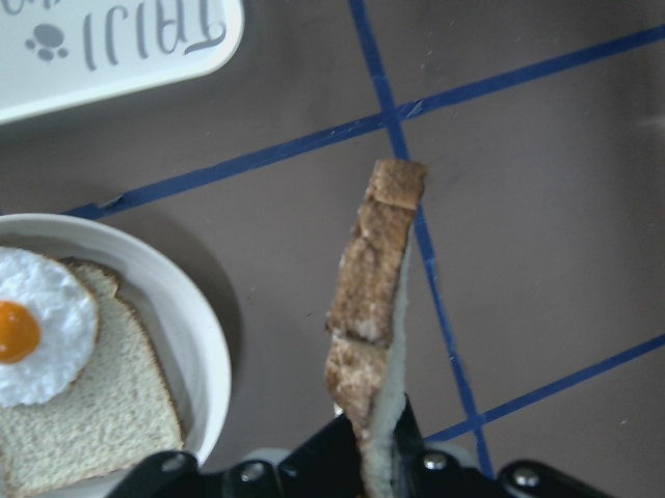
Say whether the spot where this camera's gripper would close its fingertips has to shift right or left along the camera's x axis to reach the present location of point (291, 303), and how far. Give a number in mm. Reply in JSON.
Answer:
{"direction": "left", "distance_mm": 40}

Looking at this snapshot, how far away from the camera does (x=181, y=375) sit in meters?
0.300

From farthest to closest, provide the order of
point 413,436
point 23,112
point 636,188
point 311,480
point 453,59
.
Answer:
point 636,188 > point 453,59 > point 23,112 > point 413,436 > point 311,480

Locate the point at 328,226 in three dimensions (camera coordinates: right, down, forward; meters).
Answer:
(-0.004, -0.015, 0.314)

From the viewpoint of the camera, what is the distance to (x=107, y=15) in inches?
10.43

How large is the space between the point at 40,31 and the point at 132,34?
0.047 metres

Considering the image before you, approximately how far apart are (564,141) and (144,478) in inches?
13.22

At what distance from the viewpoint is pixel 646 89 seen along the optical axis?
0.348m

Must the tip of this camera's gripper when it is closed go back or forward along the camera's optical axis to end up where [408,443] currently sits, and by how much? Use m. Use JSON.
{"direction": "back", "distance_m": 0.036}

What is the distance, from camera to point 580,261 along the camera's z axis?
360mm

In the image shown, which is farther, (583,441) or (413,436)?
(583,441)

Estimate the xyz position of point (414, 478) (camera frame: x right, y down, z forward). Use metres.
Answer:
(0.018, 0.051, 0.107)

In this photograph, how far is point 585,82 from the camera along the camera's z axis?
336 mm

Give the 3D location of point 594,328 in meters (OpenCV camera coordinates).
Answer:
(0.202, 0.062, 0.374)

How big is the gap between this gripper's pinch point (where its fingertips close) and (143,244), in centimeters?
16.8

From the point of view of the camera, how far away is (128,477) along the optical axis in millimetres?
106

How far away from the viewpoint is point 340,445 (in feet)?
0.401

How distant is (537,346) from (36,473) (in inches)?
13.54

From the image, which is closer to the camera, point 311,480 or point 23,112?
point 311,480

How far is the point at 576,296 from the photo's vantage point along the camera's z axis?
1.198 ft

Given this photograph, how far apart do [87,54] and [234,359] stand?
20.0 cm

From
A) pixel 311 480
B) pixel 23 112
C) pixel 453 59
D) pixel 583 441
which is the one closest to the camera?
pixel 311 480

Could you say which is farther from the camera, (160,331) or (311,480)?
(160,331)

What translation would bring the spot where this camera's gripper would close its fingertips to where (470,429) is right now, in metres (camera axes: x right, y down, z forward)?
(0.091, 0.079, 0.205)

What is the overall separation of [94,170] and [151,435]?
161 mm

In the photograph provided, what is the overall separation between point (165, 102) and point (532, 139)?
241mm

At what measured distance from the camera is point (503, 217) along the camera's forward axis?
0.340m
